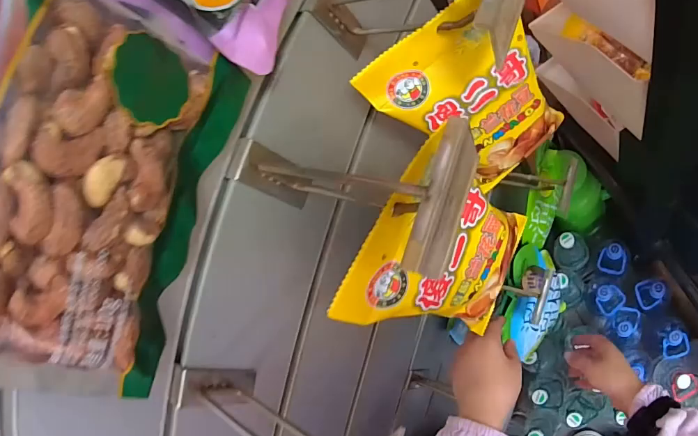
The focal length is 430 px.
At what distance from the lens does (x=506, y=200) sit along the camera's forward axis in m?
0.582

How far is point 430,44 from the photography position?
0.795ft

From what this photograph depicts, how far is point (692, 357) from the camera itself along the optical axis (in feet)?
2.421

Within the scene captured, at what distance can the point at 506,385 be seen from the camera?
0.346 m

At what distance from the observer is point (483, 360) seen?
364mm

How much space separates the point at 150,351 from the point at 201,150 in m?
0.095

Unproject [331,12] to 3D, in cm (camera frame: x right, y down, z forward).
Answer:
(-1.6, -13.3, 25.8)

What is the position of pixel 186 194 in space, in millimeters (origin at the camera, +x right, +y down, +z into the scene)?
(-77, -11, 191)

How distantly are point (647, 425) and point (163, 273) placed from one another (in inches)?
16.79

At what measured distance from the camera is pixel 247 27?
19.3 centimetres

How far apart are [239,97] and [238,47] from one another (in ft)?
0.089

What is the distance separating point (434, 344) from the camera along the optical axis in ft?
1.671

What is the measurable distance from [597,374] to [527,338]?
109 mm

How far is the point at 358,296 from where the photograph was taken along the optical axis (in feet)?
0.737

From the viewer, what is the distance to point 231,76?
0.649ft

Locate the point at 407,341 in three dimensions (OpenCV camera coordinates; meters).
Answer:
(0.061, 0.133, 0.445)
